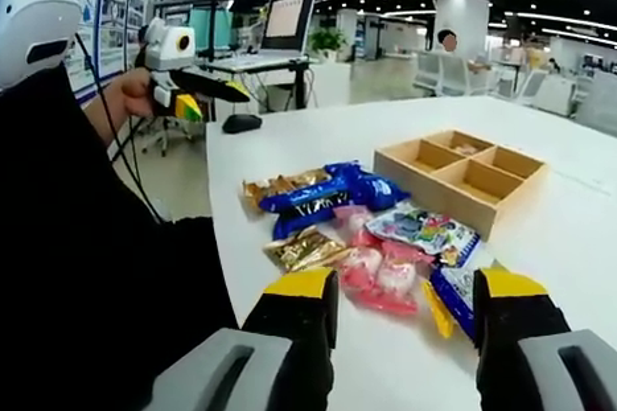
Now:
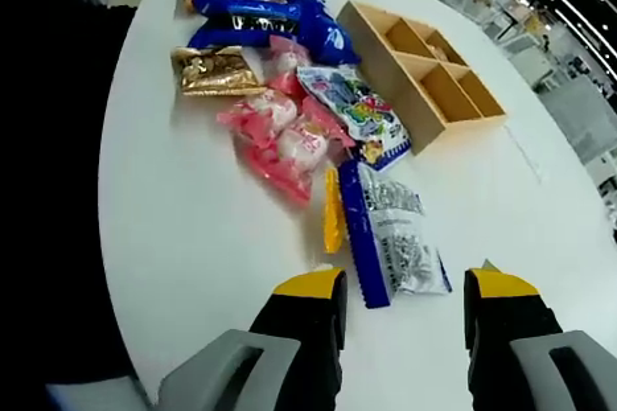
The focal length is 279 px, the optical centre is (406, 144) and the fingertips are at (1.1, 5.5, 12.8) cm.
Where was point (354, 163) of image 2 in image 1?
[439, 270]
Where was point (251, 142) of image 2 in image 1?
[358, 289]
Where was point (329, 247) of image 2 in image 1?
[445, 334]
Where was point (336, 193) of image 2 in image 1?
[434, 297]
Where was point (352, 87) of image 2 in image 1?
[413, 218]
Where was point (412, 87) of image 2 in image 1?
[456, 193]
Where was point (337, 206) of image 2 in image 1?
[439, 305]
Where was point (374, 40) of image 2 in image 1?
[409, 172]
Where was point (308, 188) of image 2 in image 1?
[413, 302]
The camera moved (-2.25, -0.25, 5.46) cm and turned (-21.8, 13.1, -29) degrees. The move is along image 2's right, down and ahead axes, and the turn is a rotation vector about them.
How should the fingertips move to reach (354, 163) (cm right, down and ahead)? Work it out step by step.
In image 1: (439, 270)
Lens distortion: too large to triangulate
Depth ≈ 16.6 cm
Right of the camera = (x - centre x) · depth / focal length = (354 - 406) · 16.6 / 279 = -3.1 cm
Down from the camera = (y - centre y) · depth / focal length = (163 - 144) · 16.6 / 279 = 1.1 cm
From the fingertips = (right, down, depth) - fingertips = (-3.1, 1.1, 16.6) - (1.1, 5.5, 12.8) = (-4.2, -4.4, 3.8) cm
Would closing now pinch that exact spot? no
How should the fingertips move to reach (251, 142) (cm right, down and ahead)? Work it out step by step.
In image 1: (358, 289)
Lens distortion: too large to triangulate
Depth ≈ 15.4 cm
Right of the camera ≈ -9.6 cm
Down from the camera ≈ -0.1 cm
From the fingertips = (right, down, depth) - fingertips = (-9.6, -0.1, 15.4) - (1.1, 5.5, 12.8) = (-10.7, -5.6, 2.6) cm
Would closing now pinch that exact spot? no
